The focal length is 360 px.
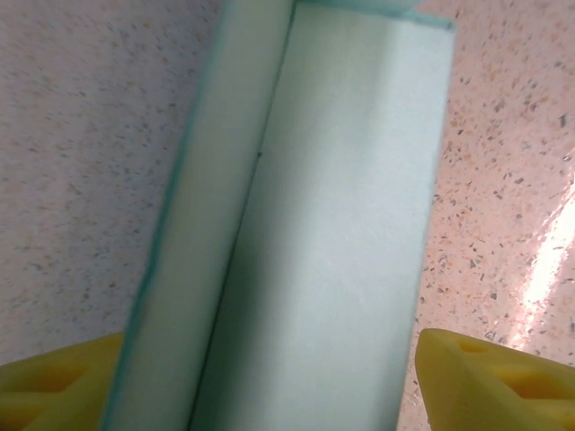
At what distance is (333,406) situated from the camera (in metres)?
0.066

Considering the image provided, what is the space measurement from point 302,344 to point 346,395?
1.3 cm

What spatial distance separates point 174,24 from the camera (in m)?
0.209

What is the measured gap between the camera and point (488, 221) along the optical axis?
171 millimetres

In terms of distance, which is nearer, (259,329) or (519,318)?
(259,329)

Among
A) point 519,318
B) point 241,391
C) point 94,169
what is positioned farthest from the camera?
point 94,169

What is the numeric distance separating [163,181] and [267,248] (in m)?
0.154

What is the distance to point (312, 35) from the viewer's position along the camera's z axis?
8.0 cm

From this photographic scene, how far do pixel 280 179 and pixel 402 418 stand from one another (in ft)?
0.525

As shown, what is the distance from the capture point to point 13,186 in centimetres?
22.7

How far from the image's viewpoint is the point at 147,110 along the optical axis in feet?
0.689

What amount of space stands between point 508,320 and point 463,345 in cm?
11.2

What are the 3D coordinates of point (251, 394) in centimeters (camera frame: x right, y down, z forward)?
(-0.7, 3.3, 6.5)

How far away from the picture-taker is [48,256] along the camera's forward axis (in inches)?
8.65

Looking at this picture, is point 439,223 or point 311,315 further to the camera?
point 439,223

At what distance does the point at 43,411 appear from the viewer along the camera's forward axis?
0.184 ft

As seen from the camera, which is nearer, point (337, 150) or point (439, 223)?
point (337, 150)

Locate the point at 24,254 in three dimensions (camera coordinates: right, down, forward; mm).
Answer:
(-169, 25, 224)

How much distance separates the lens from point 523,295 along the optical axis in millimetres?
167

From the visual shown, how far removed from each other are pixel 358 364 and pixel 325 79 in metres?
0.060

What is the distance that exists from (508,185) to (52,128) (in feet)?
0.870

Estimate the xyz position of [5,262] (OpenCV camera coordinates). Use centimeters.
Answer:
(-18.2, 3.0, 22.6)

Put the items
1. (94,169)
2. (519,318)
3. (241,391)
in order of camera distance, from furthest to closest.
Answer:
(94,169) → (519,318) → (241,391)
